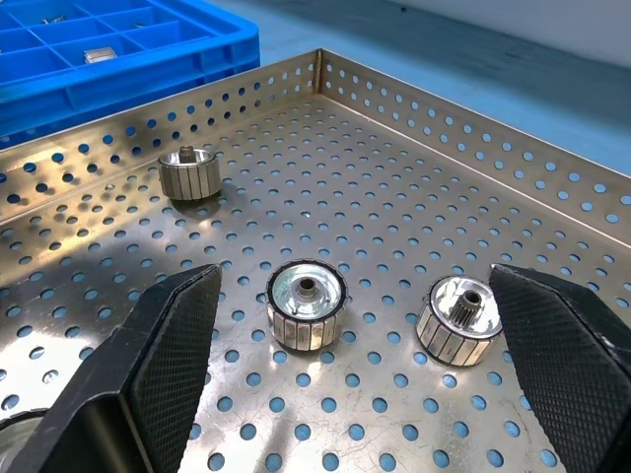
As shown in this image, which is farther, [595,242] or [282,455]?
[595,242]

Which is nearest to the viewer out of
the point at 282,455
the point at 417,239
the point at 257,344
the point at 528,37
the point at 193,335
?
the point at 193,335

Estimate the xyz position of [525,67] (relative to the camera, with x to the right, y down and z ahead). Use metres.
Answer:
(0.237, -0.189, 0.426)

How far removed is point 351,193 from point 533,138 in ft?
0.423

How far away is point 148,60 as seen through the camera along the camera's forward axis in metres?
0.258

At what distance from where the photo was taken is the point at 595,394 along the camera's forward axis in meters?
0.063

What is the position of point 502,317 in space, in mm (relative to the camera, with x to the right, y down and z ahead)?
(47, 19, 96)

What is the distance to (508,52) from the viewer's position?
17.89 inches

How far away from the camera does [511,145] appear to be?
0.272 metres

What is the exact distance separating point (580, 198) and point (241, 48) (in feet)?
0.881

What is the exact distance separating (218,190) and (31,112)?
11.8 centimetres

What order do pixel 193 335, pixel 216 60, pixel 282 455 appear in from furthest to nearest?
pixel 216 60 → pixel 282 455 → pixel 193 335

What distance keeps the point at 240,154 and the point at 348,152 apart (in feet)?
0.276

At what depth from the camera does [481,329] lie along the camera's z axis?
0.555ft

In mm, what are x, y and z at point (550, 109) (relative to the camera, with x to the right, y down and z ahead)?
(223, -120, 360)

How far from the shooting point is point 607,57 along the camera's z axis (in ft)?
1.452

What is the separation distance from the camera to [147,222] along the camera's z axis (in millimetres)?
240

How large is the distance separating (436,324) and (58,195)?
0.784 feet

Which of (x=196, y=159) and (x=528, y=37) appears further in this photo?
(x=528, y=37)

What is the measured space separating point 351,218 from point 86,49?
0.270 meters

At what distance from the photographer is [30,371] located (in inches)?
6.62

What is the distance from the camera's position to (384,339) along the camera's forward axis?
190 mm
